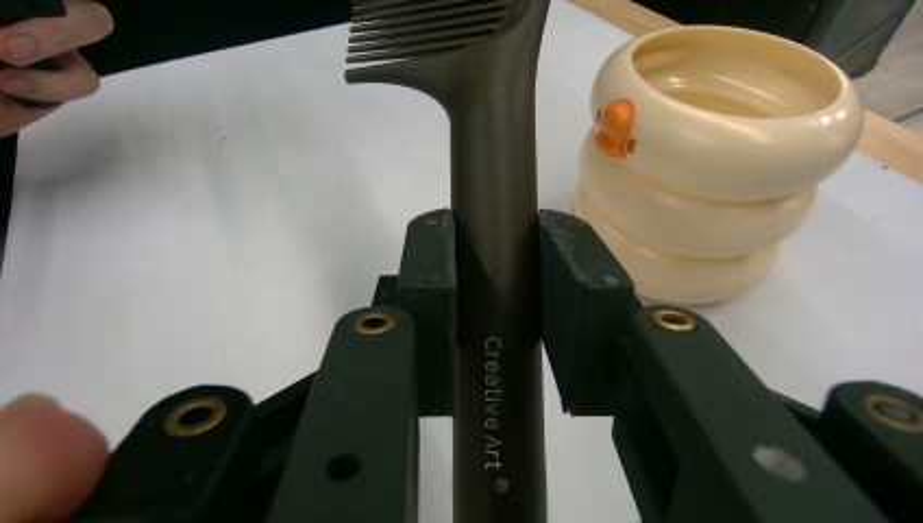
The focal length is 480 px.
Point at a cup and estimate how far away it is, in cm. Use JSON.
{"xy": [712, 153], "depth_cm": 16.7}
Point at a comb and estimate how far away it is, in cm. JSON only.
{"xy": [495, 197], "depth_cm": 9.3}
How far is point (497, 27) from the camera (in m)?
0.091
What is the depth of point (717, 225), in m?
0.191
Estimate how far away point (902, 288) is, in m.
0.240
